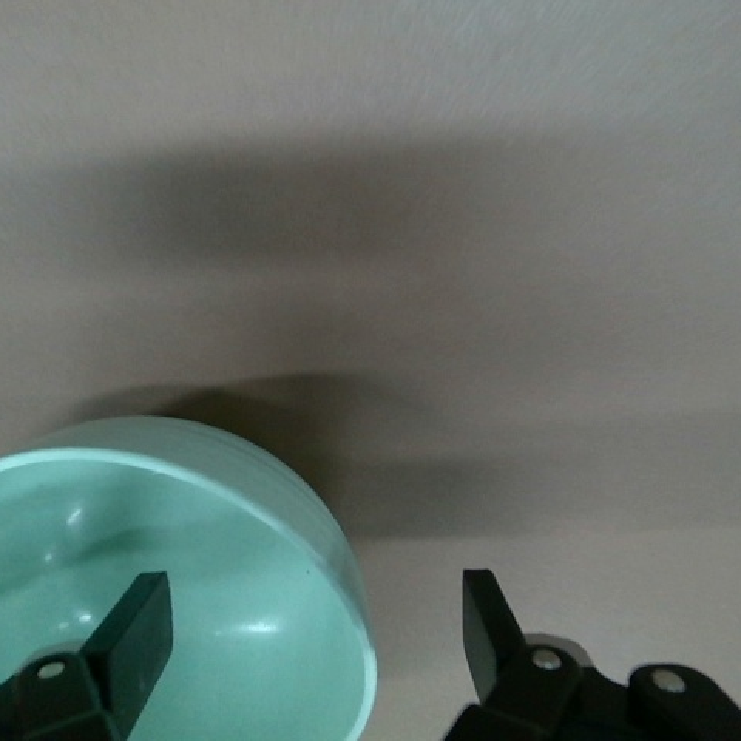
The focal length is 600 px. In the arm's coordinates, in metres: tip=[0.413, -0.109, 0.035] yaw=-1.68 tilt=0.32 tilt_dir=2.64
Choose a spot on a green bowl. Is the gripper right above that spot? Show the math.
Green bowl: pixel (28, 548)
Where the gripper would land: (338, 496)
Error right in the picture ≈ -0.102 m
Error up in the picture ≈ -0.013 m
Picture right, in the arm's axes = (cos(yaw), sin(yaw)) = (cos(-1.68), sin(-1.68)) = (-0.109, -0.994)
Picture up, in the arm's axes = (-sin(yaw), cos(yaw)) = (0.994, -0.109)
Move = error right * picture right + error up * picture up = -0.102 * (-0.109, -0.994) + (-0.013) * (0.994, -0.109) = (-0.002, 0.103) m
Goal = tip + move = (0.413, -0.109) + (-0.002, 0.103) = (0.411, -0.006) m
Length of the move = sqrt((-0.002)^2 + 0.103^2) = 0.103 m
Lined up (within 0.02 m)? 0.103 >= 0.02, so no
